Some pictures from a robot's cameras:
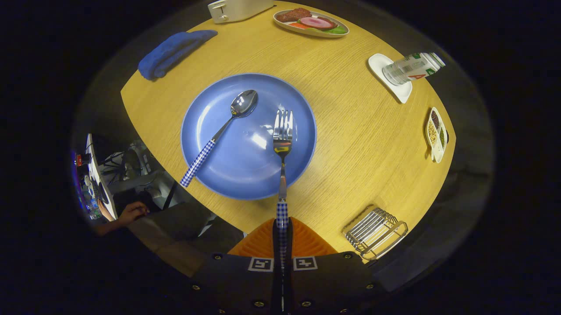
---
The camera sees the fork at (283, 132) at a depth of 18 cm.
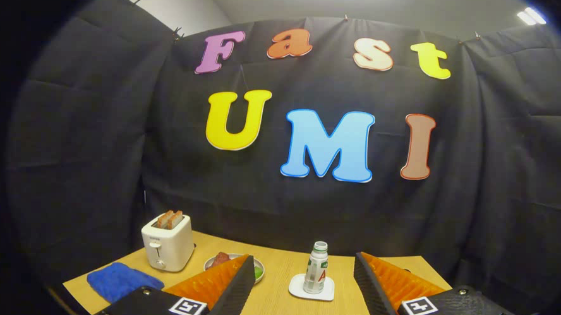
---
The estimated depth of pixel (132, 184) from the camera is 95 cm.
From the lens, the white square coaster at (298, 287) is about 50 cm away.
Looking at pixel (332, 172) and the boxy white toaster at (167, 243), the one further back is pixel (332, 172).
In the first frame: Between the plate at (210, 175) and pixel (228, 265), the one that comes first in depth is pixel (228, 265).
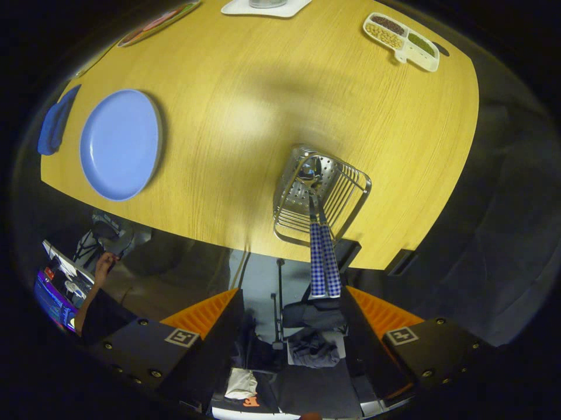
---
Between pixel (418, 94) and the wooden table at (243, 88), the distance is 27 cm.
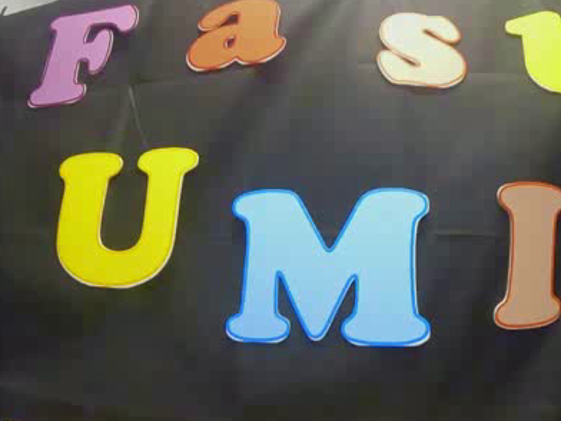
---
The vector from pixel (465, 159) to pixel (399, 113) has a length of 16 cm.
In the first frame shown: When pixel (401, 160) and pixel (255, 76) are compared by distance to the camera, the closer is pixel (255, 76).
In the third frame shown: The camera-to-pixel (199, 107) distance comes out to 21 cm.
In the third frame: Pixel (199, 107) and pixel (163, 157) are 10 cm apart.
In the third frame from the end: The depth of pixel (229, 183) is 86 cm.
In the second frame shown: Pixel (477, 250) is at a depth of 46 cm.
